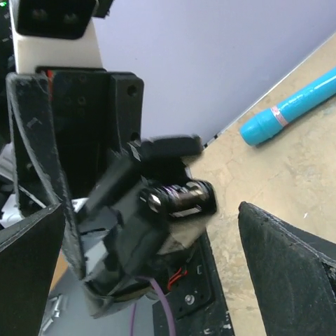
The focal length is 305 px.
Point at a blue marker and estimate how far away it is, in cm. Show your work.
Position in the image: (319, 86)
Edge pixels: (315, 80), (327, 99)
Span in the image = √((327 - 315)² + (99 - 80)²) = 22 px
True span ≈ 3.3 cm
Depth = focal length × true span / span in the image = 305 × 3.3 / 22 = 45.8 cm
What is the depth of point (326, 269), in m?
0.07
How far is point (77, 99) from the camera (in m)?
0.20
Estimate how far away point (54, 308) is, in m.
0.73
